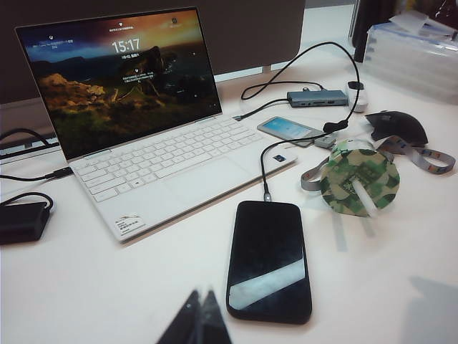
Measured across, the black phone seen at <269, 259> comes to 0.08 m.
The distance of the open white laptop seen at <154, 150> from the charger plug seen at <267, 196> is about 0.21 m.
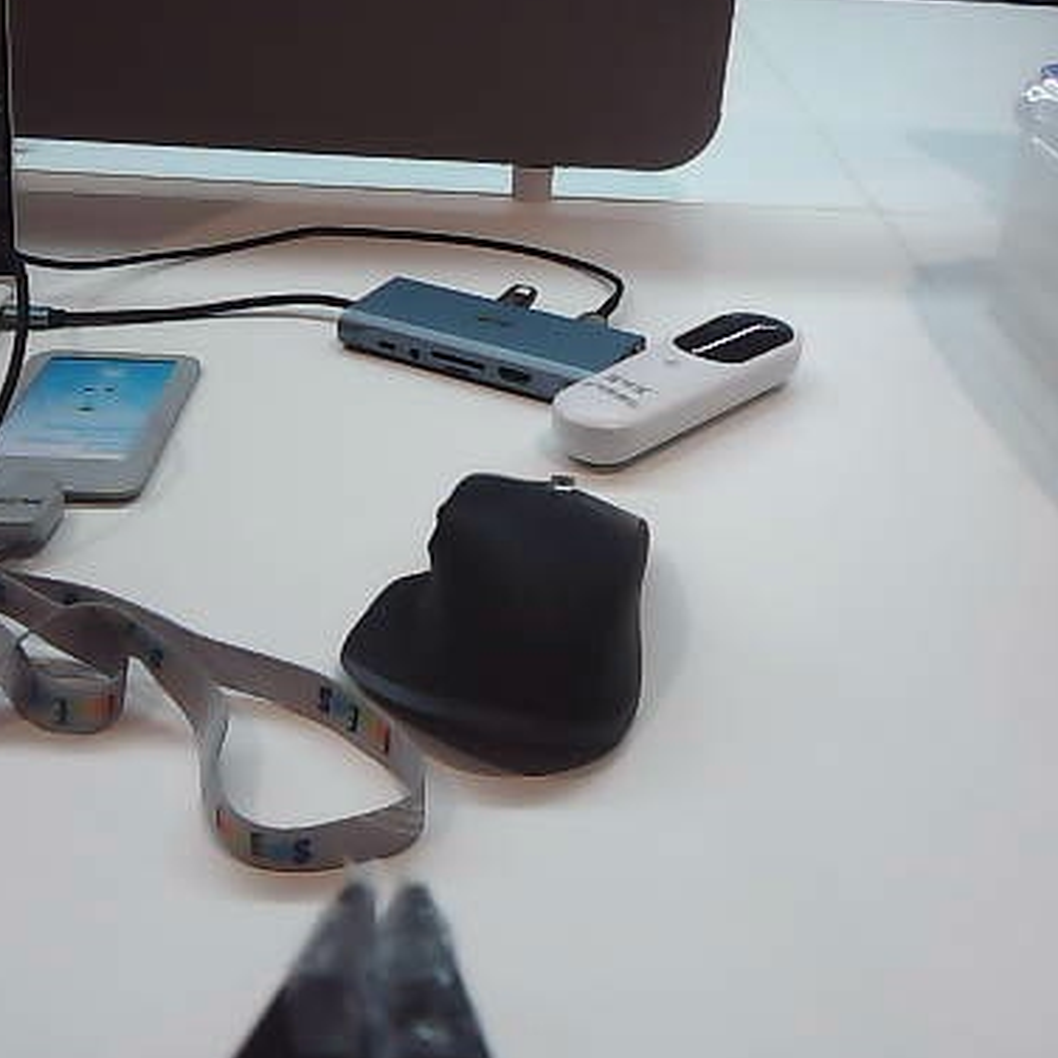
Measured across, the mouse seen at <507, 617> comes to 0.07 m.
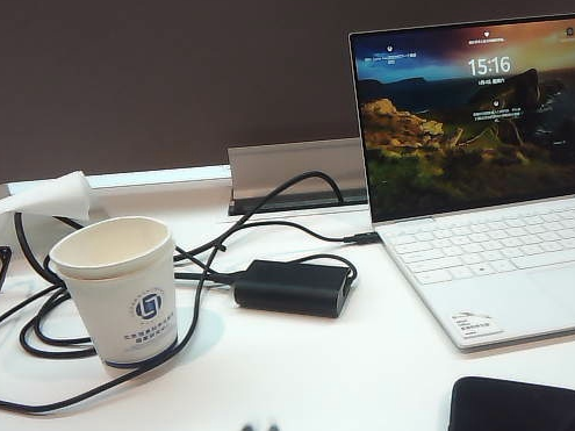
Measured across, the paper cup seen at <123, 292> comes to 0.07 m.
